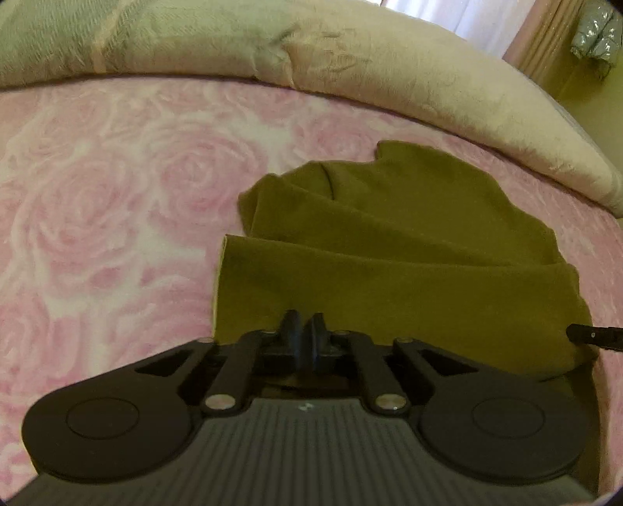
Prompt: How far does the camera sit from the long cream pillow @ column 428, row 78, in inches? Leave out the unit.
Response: 12.7

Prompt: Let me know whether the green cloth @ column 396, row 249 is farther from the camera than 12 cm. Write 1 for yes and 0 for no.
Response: 1

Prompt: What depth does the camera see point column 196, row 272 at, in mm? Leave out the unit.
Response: 175

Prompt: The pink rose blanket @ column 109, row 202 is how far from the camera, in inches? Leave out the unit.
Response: 7.3

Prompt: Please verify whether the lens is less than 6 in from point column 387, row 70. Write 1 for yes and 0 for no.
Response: 0

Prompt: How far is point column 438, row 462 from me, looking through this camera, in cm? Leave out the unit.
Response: 3.9

